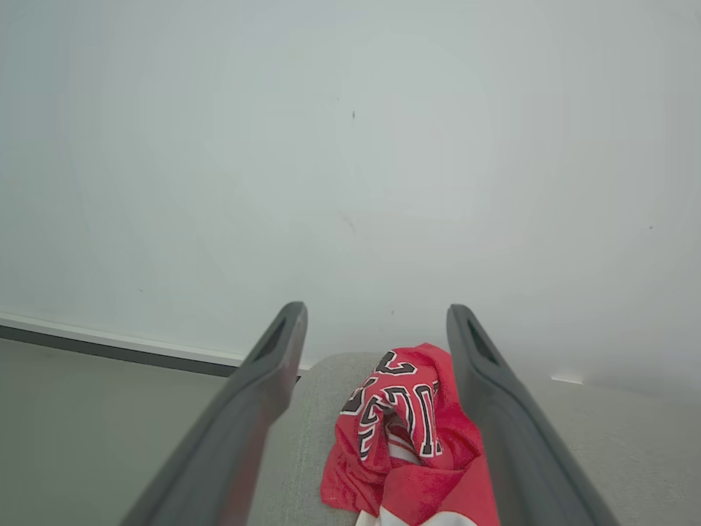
Along the camera's viewing axis, point (94, 343) is 77.8 cm out.
Measured in 3D, the distance from the seat at (645, 454) to point (439, 229) is 41.6 cm.
The camera depth at the seat at (645, 454) is 35.5 cm.
Measured point to point, point (307, 266) and point (499, 428) are 60.4 cm apart.
